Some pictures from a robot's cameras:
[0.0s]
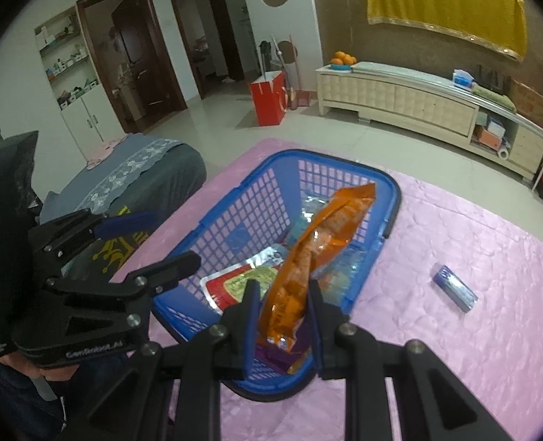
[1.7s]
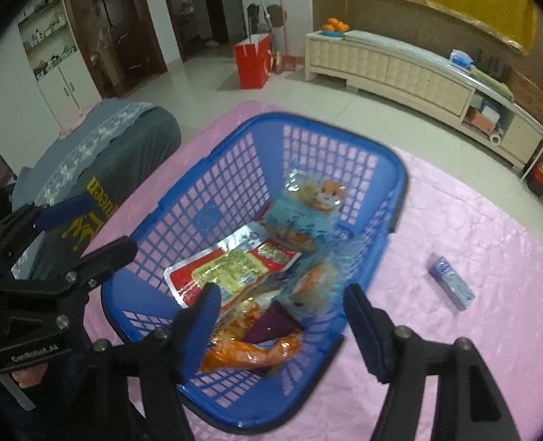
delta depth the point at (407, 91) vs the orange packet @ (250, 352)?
93.2cm.

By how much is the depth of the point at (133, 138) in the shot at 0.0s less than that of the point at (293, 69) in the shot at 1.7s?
66.5cm.

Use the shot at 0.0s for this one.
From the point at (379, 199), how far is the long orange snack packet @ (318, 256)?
18.3cm.

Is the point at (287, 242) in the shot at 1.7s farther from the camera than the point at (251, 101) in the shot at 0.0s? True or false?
False.

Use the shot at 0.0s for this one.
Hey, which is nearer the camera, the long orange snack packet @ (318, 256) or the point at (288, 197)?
The long orange snack packet @ (318, 256).

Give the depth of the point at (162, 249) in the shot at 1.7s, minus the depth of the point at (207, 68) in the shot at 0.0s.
-319.1cm.

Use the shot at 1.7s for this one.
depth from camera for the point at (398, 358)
5.9cm.

